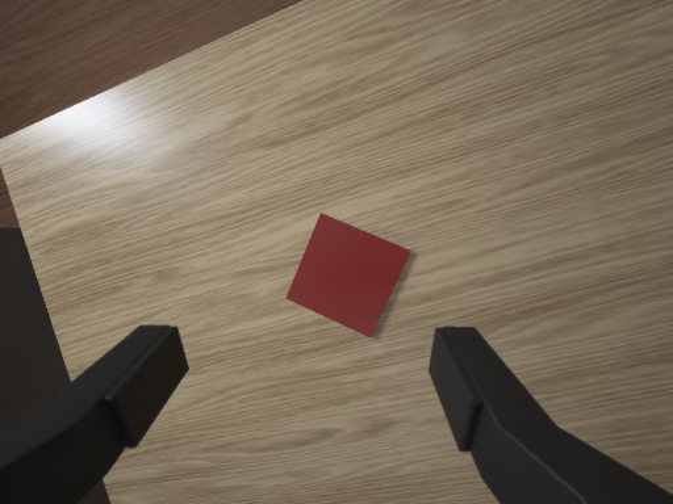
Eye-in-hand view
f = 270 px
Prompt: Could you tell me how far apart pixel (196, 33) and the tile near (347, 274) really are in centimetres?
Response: 114.6

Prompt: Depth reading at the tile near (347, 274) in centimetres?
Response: 18.0

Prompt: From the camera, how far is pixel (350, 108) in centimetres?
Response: 17.4

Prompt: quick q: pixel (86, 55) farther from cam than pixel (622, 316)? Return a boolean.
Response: True

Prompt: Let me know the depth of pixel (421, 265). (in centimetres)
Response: 17.5

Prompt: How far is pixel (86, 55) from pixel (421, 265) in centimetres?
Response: 143.5

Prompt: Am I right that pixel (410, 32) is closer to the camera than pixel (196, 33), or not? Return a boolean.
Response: True

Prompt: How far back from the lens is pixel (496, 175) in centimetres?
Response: 16.5

